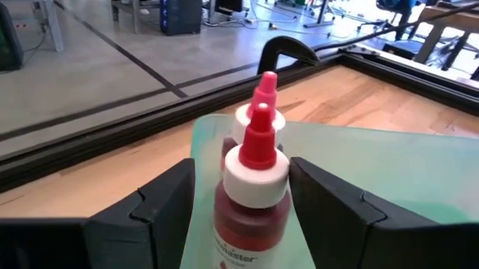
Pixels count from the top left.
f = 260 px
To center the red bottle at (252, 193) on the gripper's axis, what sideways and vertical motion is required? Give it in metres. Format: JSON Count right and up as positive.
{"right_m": 0.002, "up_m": -0.005}

